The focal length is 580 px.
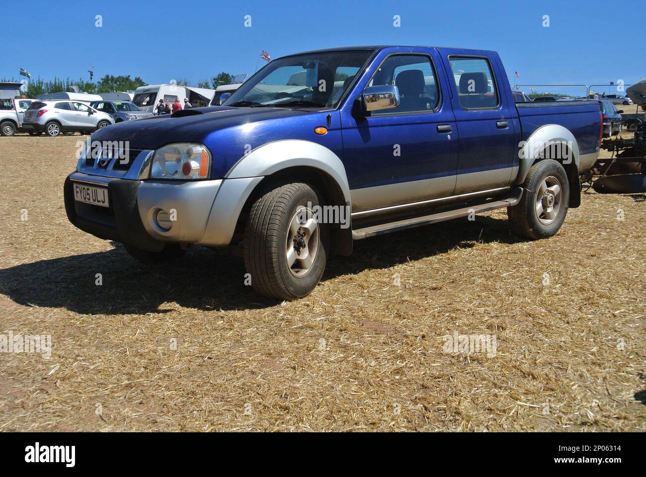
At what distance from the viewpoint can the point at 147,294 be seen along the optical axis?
4.41 m

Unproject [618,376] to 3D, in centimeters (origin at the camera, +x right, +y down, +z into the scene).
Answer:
(157, 74, 308)

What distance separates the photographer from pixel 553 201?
6234 mm

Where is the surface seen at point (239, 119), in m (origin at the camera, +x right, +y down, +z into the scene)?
(-0.58, -0.82, 4.01)

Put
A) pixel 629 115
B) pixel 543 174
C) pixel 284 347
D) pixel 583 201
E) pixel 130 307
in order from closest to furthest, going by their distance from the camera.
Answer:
pixel 284 347
pixel 130 307
pixel 543 174
pixel 583 201
pixel 629 115

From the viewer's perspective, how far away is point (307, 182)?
14.3 ft

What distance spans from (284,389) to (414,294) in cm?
176

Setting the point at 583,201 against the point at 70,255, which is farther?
the point at 583,201

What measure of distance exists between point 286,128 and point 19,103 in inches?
924

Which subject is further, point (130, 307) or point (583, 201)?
point (583, 201)

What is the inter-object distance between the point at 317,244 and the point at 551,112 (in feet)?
10.7

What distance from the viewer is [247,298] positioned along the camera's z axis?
433 centimetres

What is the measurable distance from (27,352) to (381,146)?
2.85 m

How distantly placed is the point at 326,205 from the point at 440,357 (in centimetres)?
157

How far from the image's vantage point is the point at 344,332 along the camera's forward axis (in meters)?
3.71

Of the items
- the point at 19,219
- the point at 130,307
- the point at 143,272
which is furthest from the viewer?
the point at 19,219

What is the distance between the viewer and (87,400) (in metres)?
2.85

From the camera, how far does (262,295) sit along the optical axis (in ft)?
14.1

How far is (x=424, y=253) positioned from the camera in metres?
5.69

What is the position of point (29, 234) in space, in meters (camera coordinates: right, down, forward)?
(-3.27, -0.04, 6.43)

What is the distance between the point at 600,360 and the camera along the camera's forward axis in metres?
3.27

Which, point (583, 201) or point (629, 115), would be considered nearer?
point (583, 201)

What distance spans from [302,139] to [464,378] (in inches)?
78.3
